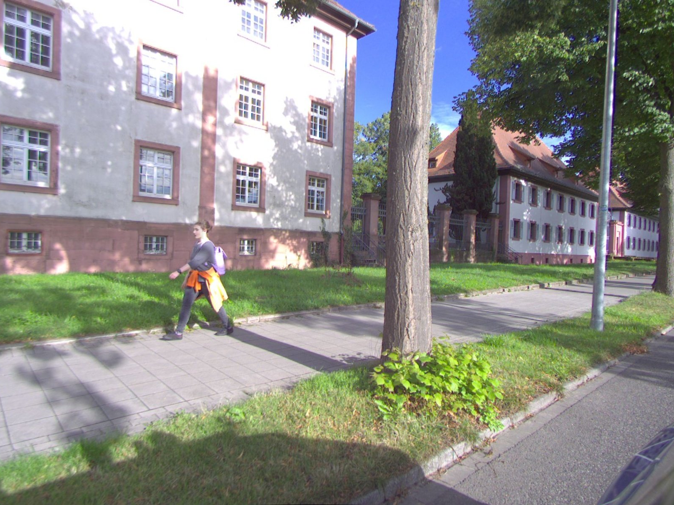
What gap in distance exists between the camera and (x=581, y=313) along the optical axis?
9.25 metres

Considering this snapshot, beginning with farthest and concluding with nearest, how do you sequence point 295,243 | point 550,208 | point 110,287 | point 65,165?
1. point 550,208
2. point 295,243
3. point 65,165
4. point 110,287

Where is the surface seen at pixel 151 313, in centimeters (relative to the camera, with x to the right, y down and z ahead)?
(-267, 85, 589)

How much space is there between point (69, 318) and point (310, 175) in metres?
14.6

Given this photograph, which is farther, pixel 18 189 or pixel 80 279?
pixel 18 189

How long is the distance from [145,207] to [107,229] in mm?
1467

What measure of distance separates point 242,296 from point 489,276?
34.2 feet

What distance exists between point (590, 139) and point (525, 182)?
40.3 ft

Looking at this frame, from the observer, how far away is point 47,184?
12.0m

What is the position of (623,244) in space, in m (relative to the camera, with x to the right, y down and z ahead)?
(37.36, -0.99, 56.98)

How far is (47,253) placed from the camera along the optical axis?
11.9 m

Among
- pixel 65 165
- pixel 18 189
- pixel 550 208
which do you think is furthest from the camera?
pixel 550 208

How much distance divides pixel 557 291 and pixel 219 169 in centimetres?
1235

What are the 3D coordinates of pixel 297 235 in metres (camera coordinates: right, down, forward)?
(-1.77, -0.72, 18.49)

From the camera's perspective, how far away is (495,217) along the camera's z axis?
31605mm

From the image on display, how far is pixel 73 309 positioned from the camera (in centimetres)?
590

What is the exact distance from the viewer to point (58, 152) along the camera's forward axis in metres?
12.1

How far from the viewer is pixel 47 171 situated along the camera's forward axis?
11963 millimetres

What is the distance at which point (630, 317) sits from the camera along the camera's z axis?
915 centimetres

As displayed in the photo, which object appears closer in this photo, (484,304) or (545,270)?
(484,304)

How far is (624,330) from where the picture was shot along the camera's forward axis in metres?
7.70

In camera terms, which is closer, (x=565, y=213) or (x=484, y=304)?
(x=484, y=304)

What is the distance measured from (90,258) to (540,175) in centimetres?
3421
